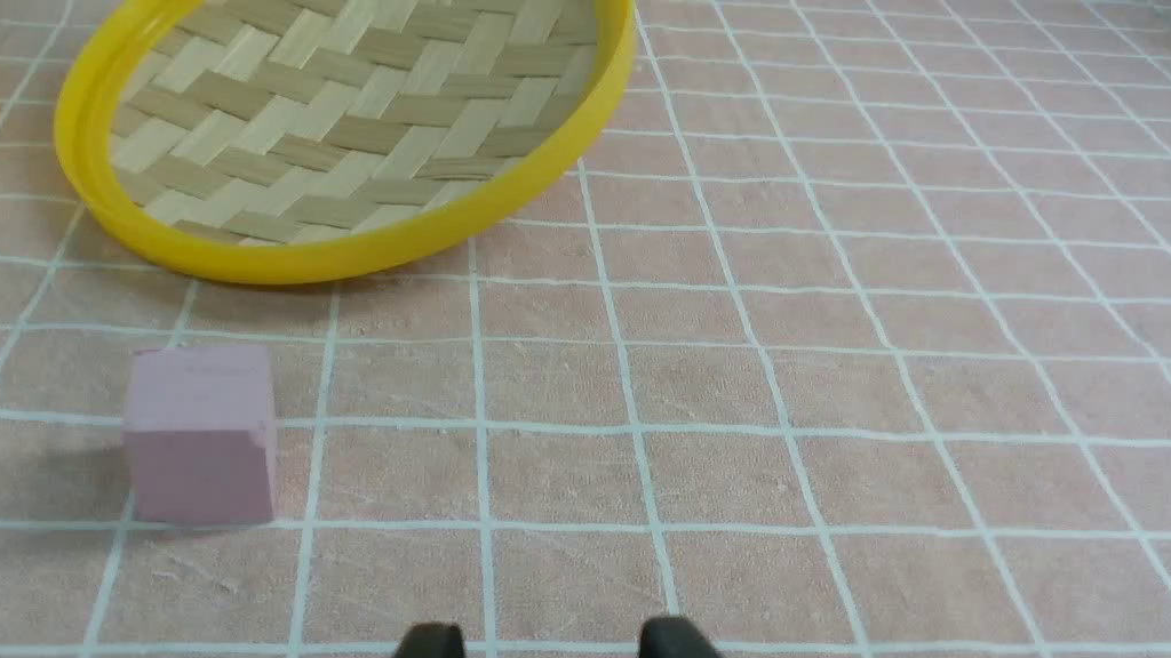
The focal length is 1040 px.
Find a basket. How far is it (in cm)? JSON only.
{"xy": [300, 138], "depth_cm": 40.9}
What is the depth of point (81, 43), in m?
0.488
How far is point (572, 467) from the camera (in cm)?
30.8
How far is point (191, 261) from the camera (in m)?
0.353
